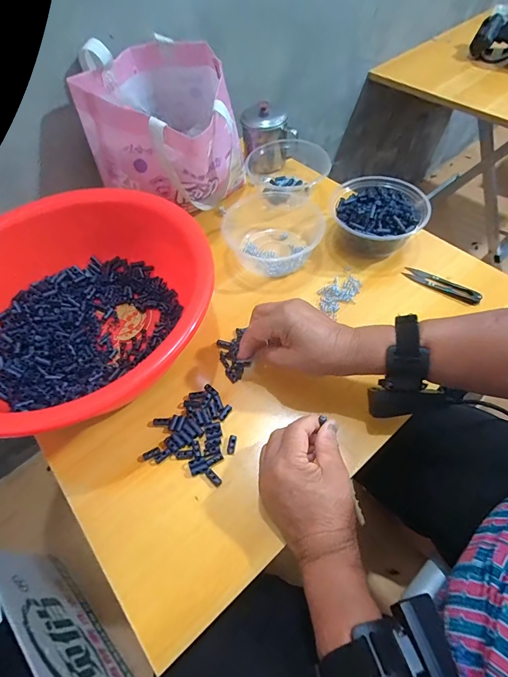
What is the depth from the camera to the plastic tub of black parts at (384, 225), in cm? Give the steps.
Opposite edges: (333, 215), (431, 215)
Physical span parallel to the image plane ≈ 14.5 cm
Apparent span = 431 - 333 = 98 px
Focal length ≈ 360 px
Depth = focal length · physical span / apparent span = 360 · 14.5 / 98 = 53.3 cm
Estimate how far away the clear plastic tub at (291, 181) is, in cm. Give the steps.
Opposite edges: (245, 170), (330, 170)
Physical span parallel to the image plane ≈ 14.7 cm
Apparent span = 330 - 245 = 85 px
Depth = focal length · physical span / apparent span = 360 · 14.7 / 85 = 62.3 cm
